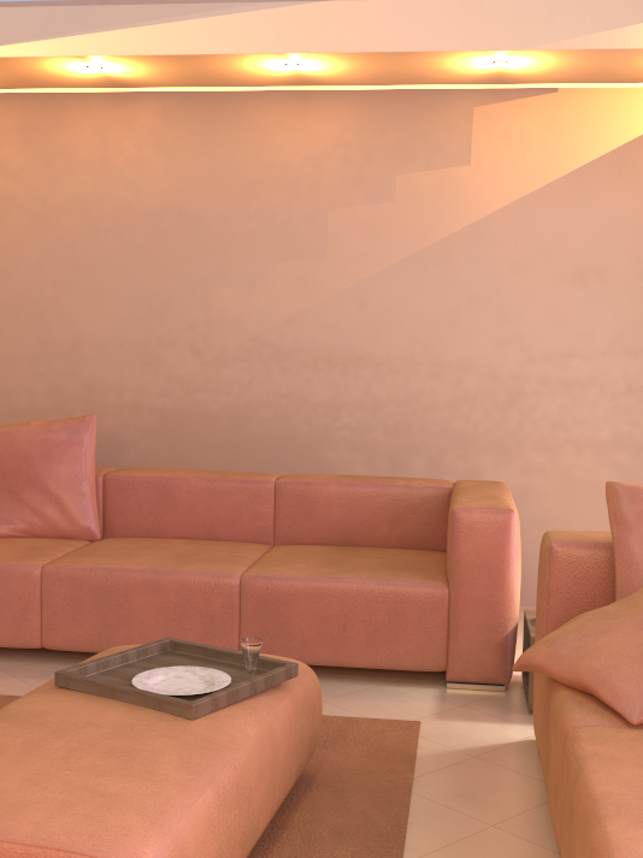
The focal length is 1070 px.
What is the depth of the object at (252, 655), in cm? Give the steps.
Edges: (251, 637), (251, 674)
True size ≈ 9.3 cm
Apparent size = 674 - 637 = 37 px
Depth = focal length * true size / apparent size = 1070 * 9.3 / 37 = 268.9 cm
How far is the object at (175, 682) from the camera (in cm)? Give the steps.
Edges: (132, 684), (231, 677)
True size ≈ 24.1 cm
Apparent size = sqrt((231 - 132)^2 + (684 - 677)^2) = 99 px
Depth = focal length * true size / apparent size = 1070 * 24.1 / 99 = 260.5 cm
